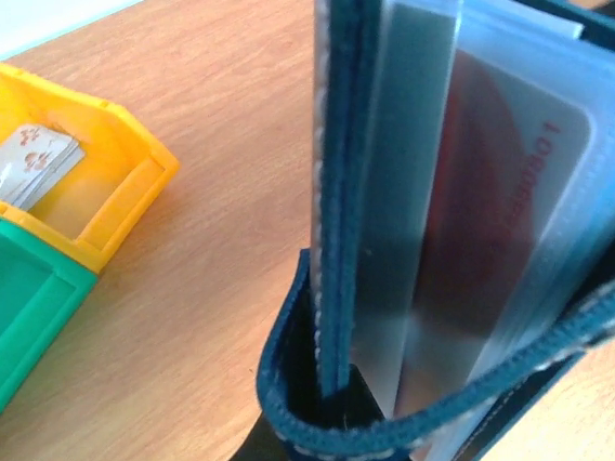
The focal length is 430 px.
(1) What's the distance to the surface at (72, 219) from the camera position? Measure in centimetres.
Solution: 38.8 centimetres
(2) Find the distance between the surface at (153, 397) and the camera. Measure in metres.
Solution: 0.317 metres
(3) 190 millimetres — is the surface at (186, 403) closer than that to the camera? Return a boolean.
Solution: false
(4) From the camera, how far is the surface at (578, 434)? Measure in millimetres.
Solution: 300 millimetres
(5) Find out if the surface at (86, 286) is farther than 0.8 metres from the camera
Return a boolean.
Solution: false
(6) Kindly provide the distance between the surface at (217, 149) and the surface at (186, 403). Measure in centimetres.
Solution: 23.6 centimetres
